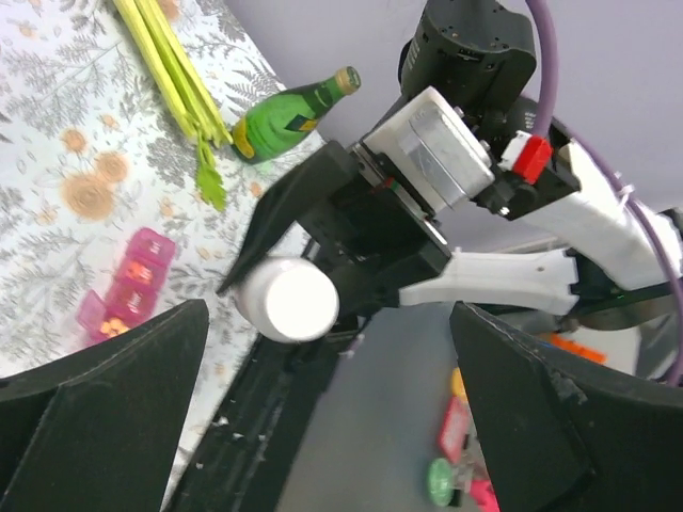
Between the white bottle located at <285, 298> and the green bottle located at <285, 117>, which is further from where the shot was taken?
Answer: green bottle
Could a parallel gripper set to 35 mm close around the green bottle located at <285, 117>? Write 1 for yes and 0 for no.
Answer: 0
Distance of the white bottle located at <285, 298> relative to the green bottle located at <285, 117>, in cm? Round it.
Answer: 33
